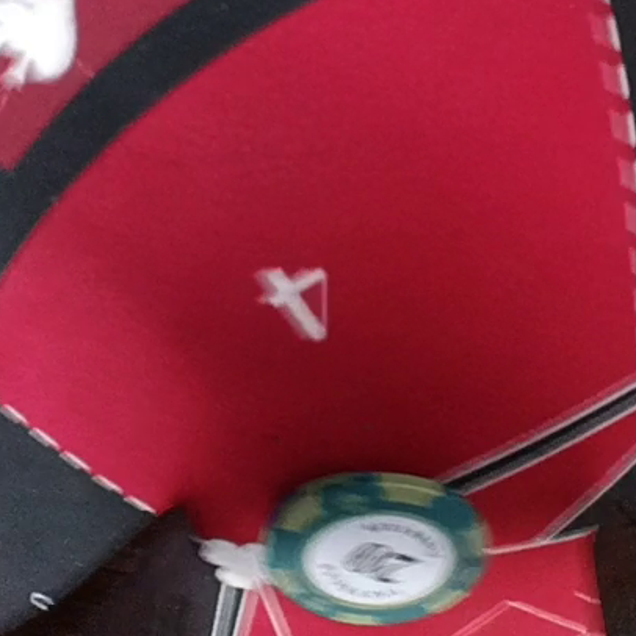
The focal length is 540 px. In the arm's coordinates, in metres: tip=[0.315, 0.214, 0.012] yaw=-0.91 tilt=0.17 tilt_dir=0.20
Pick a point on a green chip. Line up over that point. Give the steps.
Green chip: pixel (372, 549)
Where the gripper would land: (394, 535)
Error right in the picture ≈ -0.004 m
Error up in the picture ≈ 0.004 m
Picture right, in the arm's axes = (cos(yaw), sin(yaw)) = (cos(-0.91), sin(-0.91)) = (0.614, -0.790)
Picture up, in the arm's axes = (-sin(yaw), cos(yaw)) = (0.790, 0.614)
Move = error right * picture right + error up * picture up = -0.004 * (0.614, -0.790) + 0.004 * (0.790, 0.614) = (0.001, 0.006) m
Goal = tip + move = (0.315, 0.214) + (0.001, 0.006) = (0.316, 0.220) m
Distance to move = sqrt(0.001^2 + 0.006^2) = 0.006 m
Lined up before the move (within 0.02 m)? 0.006 < 0.02, so yes
